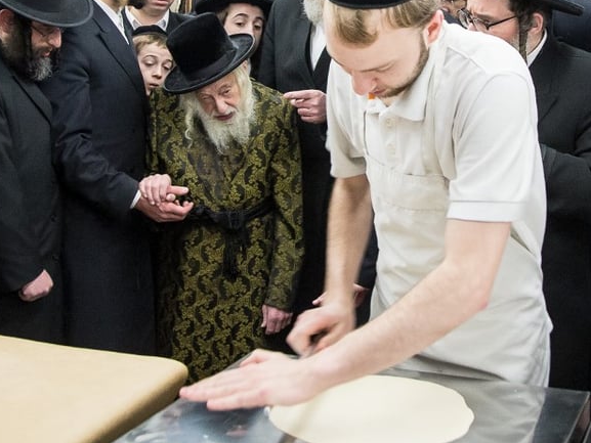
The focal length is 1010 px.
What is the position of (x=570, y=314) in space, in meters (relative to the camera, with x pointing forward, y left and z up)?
(2.43, -0.67, -0.23)

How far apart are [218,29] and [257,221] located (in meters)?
0.55

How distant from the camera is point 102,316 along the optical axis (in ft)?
9.43

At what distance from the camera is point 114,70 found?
291 cm

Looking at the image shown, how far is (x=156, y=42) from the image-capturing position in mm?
3159

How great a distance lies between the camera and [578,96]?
238cm

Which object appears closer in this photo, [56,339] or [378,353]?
[378,353]

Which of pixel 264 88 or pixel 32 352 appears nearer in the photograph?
pixel 32 352

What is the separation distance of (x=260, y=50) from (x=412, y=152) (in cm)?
167

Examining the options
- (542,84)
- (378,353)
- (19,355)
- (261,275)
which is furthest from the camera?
(261,275)

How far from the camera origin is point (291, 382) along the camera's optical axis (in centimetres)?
152

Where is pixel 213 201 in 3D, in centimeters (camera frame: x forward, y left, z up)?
(282, 22, 6)

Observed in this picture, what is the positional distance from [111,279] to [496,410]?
1.55 meters

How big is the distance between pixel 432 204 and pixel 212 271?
1.16 m

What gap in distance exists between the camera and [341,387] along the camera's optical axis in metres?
1.68

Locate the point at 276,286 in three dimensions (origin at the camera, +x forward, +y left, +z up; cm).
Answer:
(282, 5, -18)

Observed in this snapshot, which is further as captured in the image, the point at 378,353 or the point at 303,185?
the point at 303,185

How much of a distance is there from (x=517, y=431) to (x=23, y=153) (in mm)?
1663

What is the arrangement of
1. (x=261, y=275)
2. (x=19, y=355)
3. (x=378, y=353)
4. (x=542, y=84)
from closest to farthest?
(x=378, y=353) → (x=19, y=355) → (x=542, y=84) → (x=261, y=275)

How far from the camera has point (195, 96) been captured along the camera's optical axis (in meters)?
2.87

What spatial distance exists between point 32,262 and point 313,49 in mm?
1049

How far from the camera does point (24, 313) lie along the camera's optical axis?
2.78 metres

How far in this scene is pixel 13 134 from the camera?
106 inches
